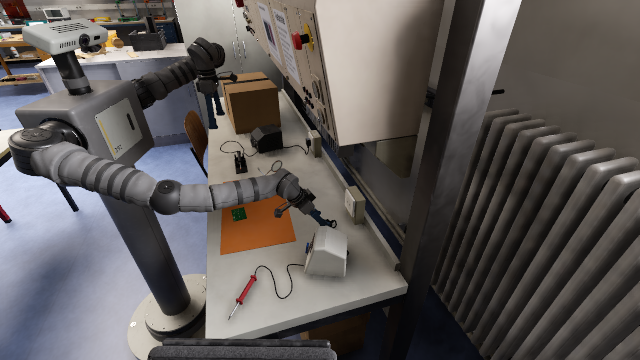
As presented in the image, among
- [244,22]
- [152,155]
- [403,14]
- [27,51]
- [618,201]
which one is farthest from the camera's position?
[27,51]

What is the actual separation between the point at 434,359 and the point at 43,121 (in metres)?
1.867

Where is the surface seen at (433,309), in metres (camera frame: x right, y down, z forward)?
(0.665, 0.759, 1.717)

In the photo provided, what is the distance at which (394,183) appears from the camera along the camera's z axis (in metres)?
2.113

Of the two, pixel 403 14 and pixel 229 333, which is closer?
pixel 403 14

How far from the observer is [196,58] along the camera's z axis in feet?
3.342

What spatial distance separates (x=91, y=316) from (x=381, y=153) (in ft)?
6.417

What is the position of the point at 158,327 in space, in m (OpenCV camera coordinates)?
(-0.825, 0.753, 1.498)

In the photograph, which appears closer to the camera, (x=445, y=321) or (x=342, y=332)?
(x=342, y=332)

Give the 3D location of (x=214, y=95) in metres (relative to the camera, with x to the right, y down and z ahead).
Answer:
(-0.420, -0.336, 1.167)

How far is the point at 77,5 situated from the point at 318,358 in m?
9.429

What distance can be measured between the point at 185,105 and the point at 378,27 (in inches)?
125.60

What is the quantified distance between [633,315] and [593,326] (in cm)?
18.8

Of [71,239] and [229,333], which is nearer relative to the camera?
[229,333]

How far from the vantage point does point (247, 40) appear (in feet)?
9.631

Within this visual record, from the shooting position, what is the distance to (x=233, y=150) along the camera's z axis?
171.6cm

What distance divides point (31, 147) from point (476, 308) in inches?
62.20

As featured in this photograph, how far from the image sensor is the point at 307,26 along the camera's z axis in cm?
59.4

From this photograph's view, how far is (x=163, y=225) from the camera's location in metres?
2.328

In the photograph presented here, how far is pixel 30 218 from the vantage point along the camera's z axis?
2.410 metres

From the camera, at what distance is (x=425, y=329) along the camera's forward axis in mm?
1619

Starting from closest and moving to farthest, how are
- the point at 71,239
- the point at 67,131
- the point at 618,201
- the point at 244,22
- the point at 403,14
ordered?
1. the point at 403,14
2. the point at 618,201
3. the point at 67,131
4. the point at 71,239
5. the point at 244,22

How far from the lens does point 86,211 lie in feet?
8.130
